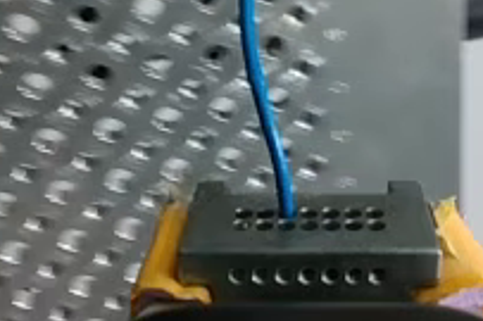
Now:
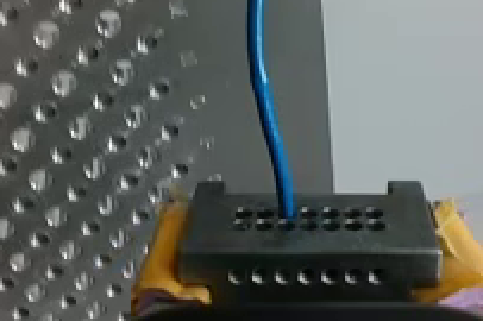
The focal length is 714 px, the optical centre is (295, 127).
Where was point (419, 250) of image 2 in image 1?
on the gripper
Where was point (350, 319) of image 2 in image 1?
on the gripper
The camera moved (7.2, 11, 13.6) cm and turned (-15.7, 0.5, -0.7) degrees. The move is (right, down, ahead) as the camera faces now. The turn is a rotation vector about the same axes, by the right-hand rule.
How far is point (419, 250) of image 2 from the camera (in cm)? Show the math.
Same point in image 1: it moves with the camera, so can't triangulate
Depth ≈ 10.9 cm
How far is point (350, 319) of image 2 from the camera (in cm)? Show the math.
Same point in image 1: it moves with the camera, so can't triangulate
Depth ≈ 8.2 cm
